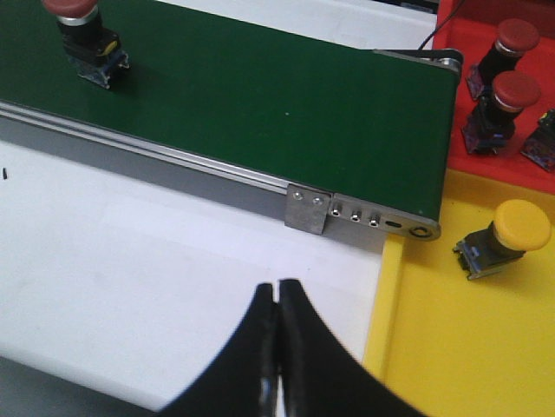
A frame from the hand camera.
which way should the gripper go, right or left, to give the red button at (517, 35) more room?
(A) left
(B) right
A
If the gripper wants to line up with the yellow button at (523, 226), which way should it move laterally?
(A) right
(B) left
A
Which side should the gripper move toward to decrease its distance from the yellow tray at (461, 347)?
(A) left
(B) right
B
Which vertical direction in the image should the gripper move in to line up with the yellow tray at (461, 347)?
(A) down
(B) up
A
